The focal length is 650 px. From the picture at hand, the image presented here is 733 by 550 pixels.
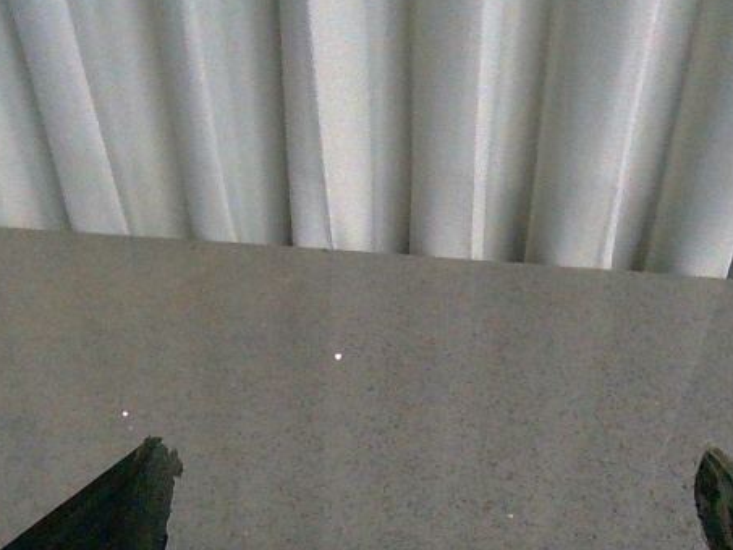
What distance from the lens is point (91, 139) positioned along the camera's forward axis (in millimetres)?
696

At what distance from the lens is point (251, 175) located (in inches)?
27.83

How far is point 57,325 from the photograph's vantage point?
1.939ft

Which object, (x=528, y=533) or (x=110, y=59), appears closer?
(x=528, y=533)

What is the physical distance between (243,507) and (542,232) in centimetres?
43.4

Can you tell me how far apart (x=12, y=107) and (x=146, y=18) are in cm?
19.3

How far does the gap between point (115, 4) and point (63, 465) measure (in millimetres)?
431

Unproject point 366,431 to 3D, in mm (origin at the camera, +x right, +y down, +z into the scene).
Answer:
(0, 113, 460)

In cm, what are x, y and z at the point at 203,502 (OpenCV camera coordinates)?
(-10.4, 14.4, 39.9)

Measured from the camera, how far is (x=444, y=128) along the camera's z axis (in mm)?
634

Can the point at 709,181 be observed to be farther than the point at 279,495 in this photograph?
Yes

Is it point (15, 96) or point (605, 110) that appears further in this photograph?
point (15, 96)

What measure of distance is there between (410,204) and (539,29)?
212 millimetres

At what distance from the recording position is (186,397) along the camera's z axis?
1.629 feet

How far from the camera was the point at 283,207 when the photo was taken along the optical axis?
0.727 m

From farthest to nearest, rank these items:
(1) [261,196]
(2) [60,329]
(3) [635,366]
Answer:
(1) [261,196] > (2) [60,329] > (3) [635,366]

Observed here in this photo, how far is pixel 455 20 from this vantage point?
581 mm

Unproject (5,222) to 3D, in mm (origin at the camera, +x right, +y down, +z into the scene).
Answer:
(-428, -62, 772)

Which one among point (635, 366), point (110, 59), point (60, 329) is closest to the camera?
point (635, 366)

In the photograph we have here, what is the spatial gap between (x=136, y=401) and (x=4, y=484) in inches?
4.20

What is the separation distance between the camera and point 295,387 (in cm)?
50.6

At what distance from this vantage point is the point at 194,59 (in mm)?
629

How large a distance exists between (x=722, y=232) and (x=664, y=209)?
0.059m
